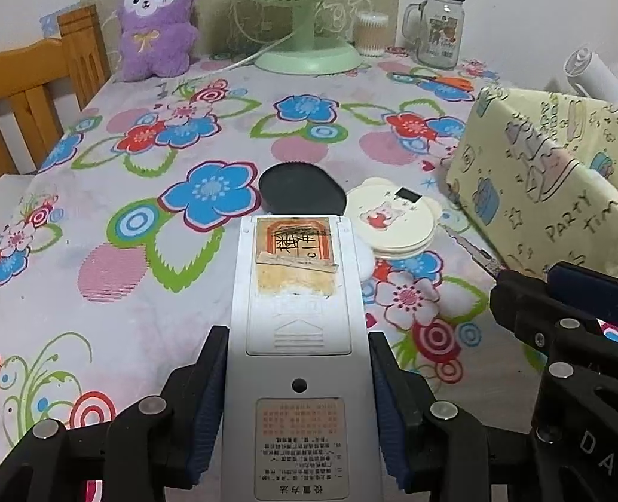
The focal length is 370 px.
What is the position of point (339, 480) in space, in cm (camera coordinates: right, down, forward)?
(0.9, 6.0, 8.2)

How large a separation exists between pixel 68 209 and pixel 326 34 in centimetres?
55.4

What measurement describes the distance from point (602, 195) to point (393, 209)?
0.495 ft

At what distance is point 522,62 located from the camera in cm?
68.1

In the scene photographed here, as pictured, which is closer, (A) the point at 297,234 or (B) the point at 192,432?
(B) the point at 192,432

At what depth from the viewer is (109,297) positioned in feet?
0.708

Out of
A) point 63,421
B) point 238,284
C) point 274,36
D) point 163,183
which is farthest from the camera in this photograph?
point 274,36

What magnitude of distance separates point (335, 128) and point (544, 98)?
0.212 metres

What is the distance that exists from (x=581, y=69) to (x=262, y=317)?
852mm

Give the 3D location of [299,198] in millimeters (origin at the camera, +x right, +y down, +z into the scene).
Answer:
(-7, -37, 261)

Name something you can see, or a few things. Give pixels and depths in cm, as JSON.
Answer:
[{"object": "white remote control", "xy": [300, 399], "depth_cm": 9.7}]

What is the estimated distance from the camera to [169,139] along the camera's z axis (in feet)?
1.174

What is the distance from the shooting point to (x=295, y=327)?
0.111 meters

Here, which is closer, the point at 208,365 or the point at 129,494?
the point at 129,494

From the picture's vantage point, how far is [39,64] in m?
0.479

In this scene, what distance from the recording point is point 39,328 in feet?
0.635

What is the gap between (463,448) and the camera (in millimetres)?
64

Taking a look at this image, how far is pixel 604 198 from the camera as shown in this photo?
0.463 ft
